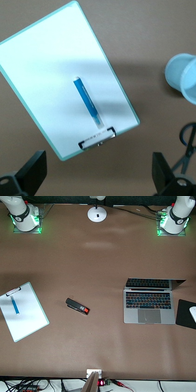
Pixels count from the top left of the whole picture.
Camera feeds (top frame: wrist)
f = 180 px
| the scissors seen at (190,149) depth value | 17.8 inches |
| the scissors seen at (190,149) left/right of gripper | right |
